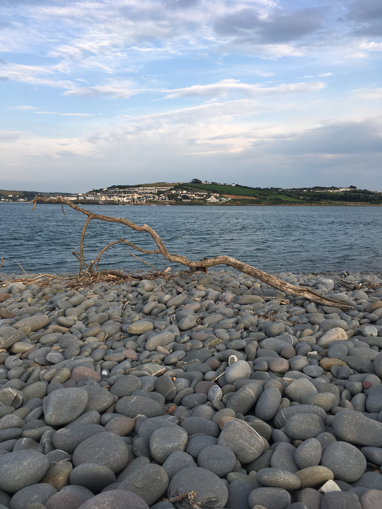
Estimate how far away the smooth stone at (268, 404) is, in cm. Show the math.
Edge pixels: (276, 388), (260, 418)
Actual size: about 29.7 cm
Size in pixels = sqrt((276 - 260)^2 + (418 - 388)^2) = 34 px
Focal length: about 330 px
Distance = focal length * actual size / size in pixels = 330 * 29.7 / 34 = 288.3 cm
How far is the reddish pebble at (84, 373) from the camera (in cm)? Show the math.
Edge pixels: (71, 371), (99, 381)
Actual size: about 32.8 cm
Size in pixels = sqrt((99 - 71)^2 + (381 - 371)^2) = 30 px
Distance = focal length * actual size / size in pixels = 330 * 32.8 / 30 = 360.8 cm
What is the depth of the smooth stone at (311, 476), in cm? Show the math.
Edge pixels: (299, 488), (334, 477)
Actual size: about 22.6 cm
Size in pixels = sqrt((334 - 299)^2 + (488 - 477)^2) = 37 px
Distance = focal length * actual size / size in pixels = 330 * 22.6 / 37 = 201.6 cm
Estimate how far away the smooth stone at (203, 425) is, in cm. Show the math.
Edge pixels: (181, 425), (219, 428)
Actual size: about 31.4 cm
Size in pixels = sqrt((219 - 181)^2 + (428 - 425)^2) = 38 px
Distance = focal length * actual size / size in pixels = 330 * 31.4 / 38 = 272.7 cm
